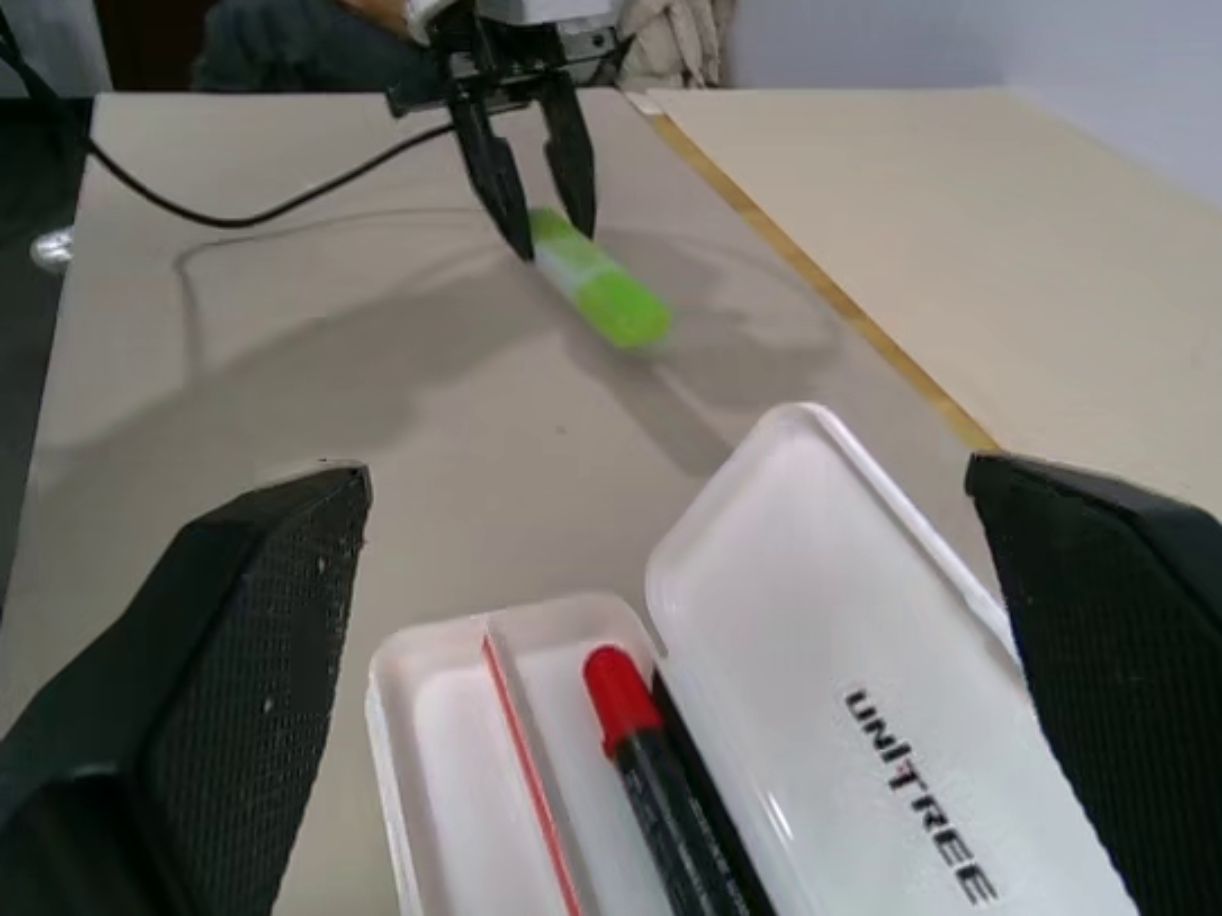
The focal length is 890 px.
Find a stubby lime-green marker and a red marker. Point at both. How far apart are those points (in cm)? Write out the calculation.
Stubby lime-green marker: at (611, 300), depth: about 37.3 cm
Red marker: at (707, 899), depth: about 22.5 cm
Gap across the image: about 17.5 cm
Depth gap = 37.3 - 22.5 = 14.8 cm
Straight-line distance = sqrt(gap across the image^2 + depth gap^2) = sqrt(17.5^2 + 14.8^2) = 22.9 cm
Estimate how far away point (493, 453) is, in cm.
36.4
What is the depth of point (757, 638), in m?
0.250
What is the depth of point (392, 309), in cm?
43.1
